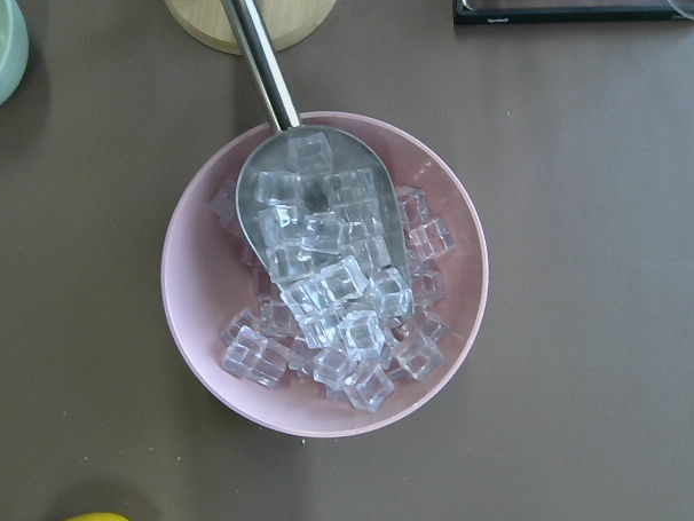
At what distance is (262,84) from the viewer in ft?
0.97

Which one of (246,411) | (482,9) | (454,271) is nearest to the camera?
(246,411)

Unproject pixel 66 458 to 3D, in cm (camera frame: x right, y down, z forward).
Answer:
(-21.8, 15.5, 41.5)

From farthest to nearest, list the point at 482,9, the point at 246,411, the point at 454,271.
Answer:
the point at 482,9 > the point at 454,271 > the point at 246,411

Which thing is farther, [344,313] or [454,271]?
[454,271]

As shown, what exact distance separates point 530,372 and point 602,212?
13.8cm

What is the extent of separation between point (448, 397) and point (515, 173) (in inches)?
7.23

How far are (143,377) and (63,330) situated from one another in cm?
7.4

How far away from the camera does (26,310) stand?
420 millimetres

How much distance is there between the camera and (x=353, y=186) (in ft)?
1.08

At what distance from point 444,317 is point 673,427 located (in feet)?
0.69

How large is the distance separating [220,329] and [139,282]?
0.10 m

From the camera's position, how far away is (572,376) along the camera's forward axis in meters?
0.41

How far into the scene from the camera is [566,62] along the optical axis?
1.371 feet

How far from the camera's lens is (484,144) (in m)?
0.42

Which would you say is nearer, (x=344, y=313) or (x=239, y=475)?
(x=344, y=313)

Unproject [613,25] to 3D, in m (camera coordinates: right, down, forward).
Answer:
(0.213, -0.188, 0.418)

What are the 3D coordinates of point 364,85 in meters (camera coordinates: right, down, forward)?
(0.014, -0.140, 0.420)

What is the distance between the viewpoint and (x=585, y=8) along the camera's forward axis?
0.41m

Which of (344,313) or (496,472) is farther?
(496,472)

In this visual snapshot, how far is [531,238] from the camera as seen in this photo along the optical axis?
16.30 inches

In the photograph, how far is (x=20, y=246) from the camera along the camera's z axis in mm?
422

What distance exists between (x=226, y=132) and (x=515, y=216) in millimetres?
239
